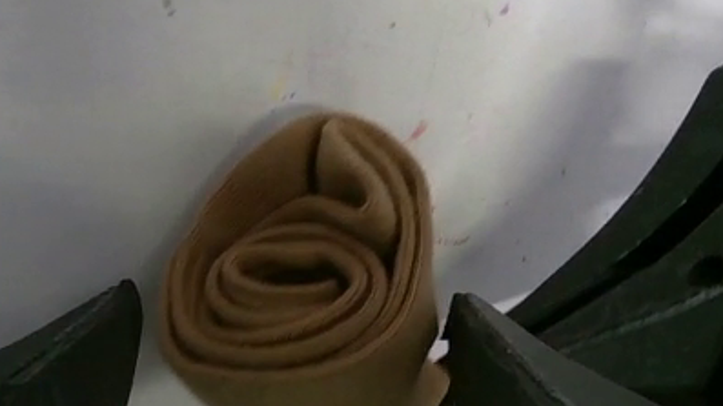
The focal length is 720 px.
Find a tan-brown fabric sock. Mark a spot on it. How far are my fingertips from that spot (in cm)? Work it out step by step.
Where the fingertips would meet: at (291, 306), depth ≈ 14.9 cm
Tan-brown fabric sock: at (299, 299), depth ≈ 14.7 cm
Ahead = object depth - fingertip depth = 14.7 - 14.9 = -0.2 cm
Right of the fingertips ≈ 0.2 cm
Down from the fingertips ≈ -0.2 cm
Straight-line distance = √(ahead² + right² + down²) = √((-0.2)² + 0.2² + (-0.2)²) = 0.3 cm
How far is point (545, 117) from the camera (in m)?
0.22
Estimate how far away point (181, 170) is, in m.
0.15
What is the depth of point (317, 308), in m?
0.15
